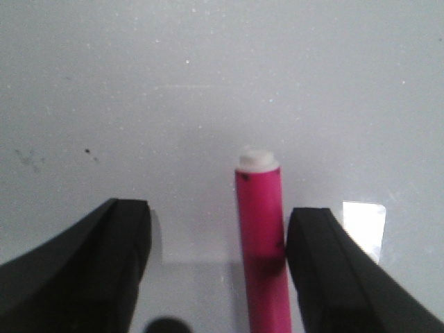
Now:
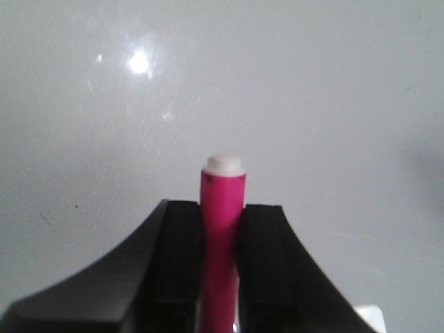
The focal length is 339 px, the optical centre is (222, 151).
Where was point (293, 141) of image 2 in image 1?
out of view
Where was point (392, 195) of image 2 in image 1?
out of view
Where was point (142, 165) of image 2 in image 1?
[230, 93]
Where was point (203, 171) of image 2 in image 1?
moved
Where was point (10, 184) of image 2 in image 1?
out of view
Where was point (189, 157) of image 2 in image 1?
[325, 92]
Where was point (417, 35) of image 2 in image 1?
out of view
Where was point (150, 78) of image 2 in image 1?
out of view
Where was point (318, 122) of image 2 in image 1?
out of view
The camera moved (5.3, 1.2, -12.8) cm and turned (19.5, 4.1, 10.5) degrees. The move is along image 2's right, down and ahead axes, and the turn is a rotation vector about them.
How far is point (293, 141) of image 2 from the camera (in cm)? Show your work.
Match in image 1: out of view, so can't triangulate
Estimated depth ≈ 27.0 cm
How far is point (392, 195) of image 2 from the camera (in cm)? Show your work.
Match in image 1: out of view, so can't triangulate
Estimated depth ≈ 27.0 cm
